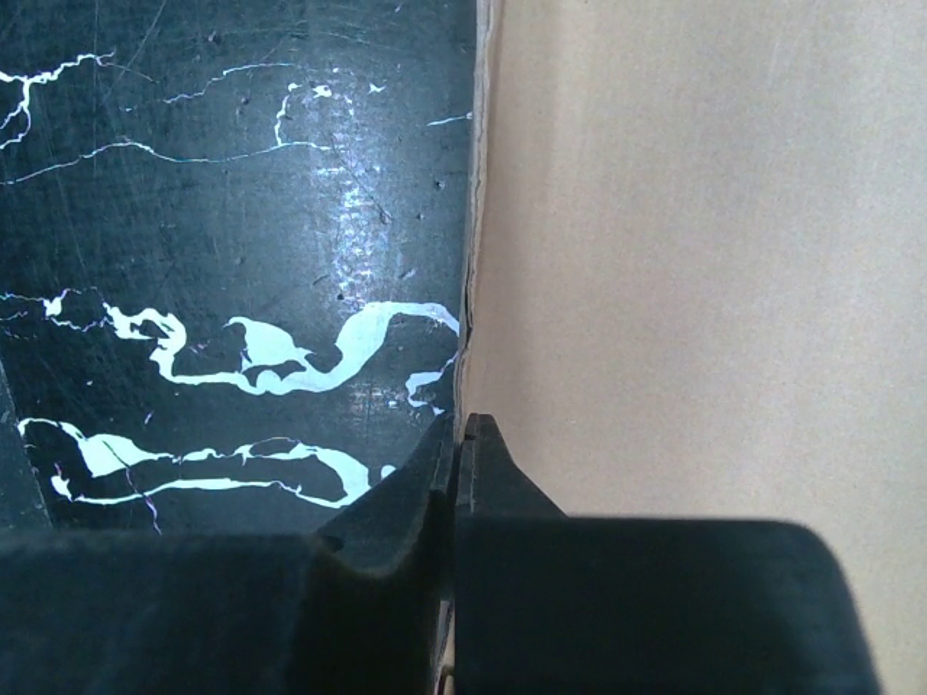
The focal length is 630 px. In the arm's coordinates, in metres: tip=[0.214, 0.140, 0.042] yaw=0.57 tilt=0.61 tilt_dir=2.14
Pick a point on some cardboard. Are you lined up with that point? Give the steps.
Cardboard: at (790, 283)
Going straight down, the gripper lands at: (466, 387)
Offset right in the image ~ 0.088 m
Offset up in the image ~ 0.030 m
Image right, in the arm's axes = (cos(yaw), sin(yaw)) = (cos(0.57), sin(0.57)) = (0.842, 0.540)
Image up, in the arm's axes = (-sin(yaw), cos(yaw)) = (-0.540, 0.842)
Move = offset right * image right + offset up * image up = 0.088 * (0.842, 0.540) + 0.030 * (-0.540, 0.842) = (0.058, 0.073) m
New position = tip + move = (0.214, 0.140) + (0.058, 0.073) = (0.272, 0.213) m
Length of the move = sqrt(0.058**2 + 0.073**2) = 0.093 m
Lined up (within 0.02 m)? 0.093 >= 0.02, so no
